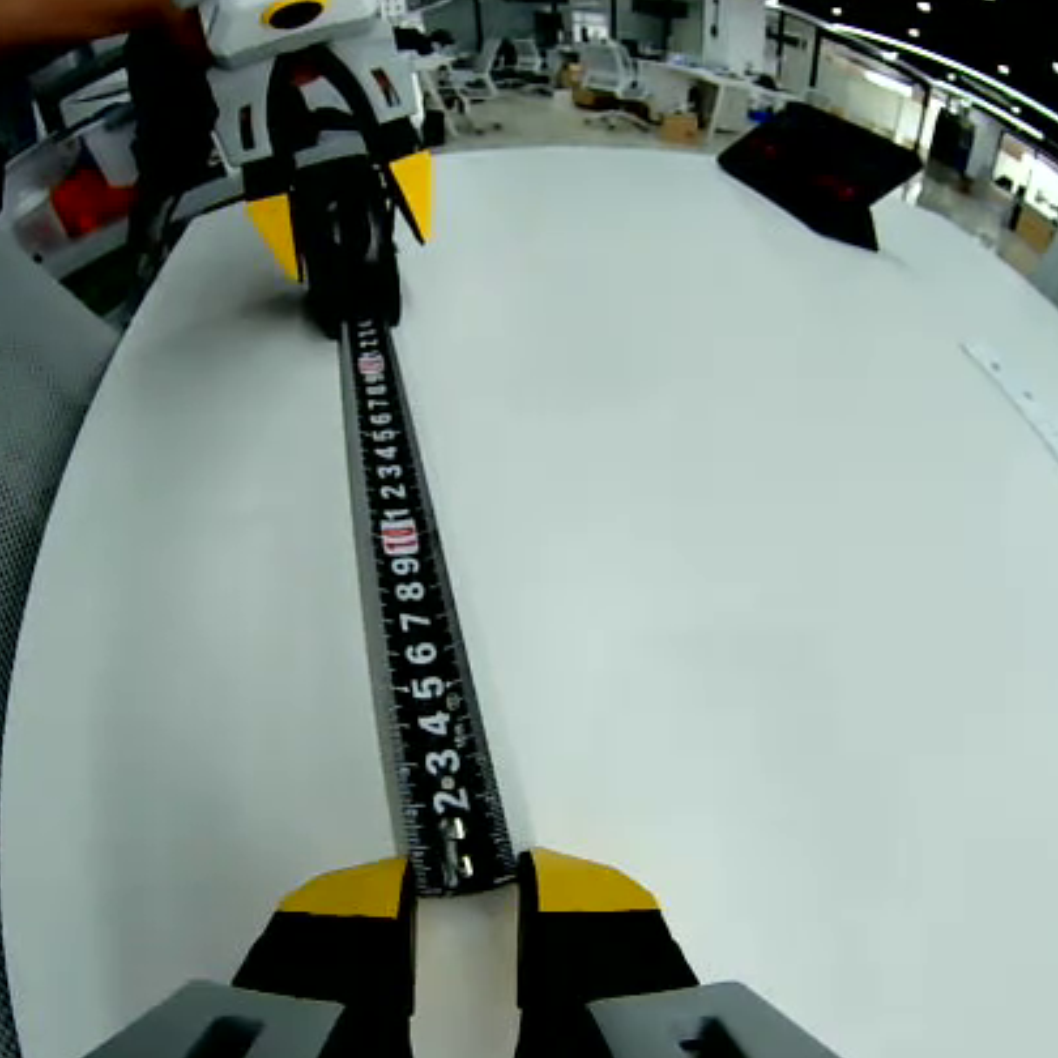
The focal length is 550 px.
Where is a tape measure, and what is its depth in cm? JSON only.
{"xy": [458, 847], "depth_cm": 11.8}
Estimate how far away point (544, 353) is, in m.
0.236
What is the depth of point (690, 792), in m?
0.132
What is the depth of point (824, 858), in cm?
11.6
